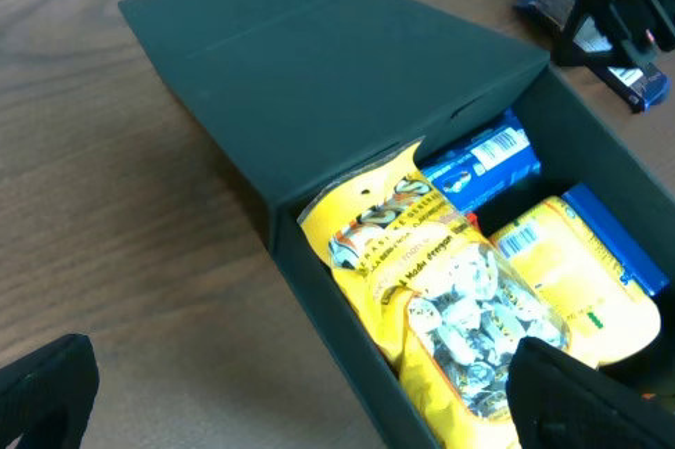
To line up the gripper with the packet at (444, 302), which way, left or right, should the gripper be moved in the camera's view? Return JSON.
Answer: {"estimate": "right"}
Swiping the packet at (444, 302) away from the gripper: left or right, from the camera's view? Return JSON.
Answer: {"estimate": "right"}
